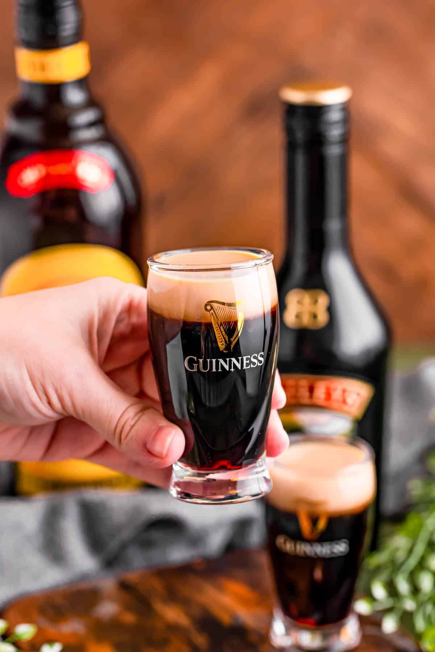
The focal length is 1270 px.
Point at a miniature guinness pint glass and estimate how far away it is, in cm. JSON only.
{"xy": [216, 366], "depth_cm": 41.0}
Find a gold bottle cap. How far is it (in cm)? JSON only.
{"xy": [315, 93], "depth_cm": 54.8}
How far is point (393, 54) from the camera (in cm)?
72.2
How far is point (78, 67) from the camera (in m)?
0.614
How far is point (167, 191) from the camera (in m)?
0.755
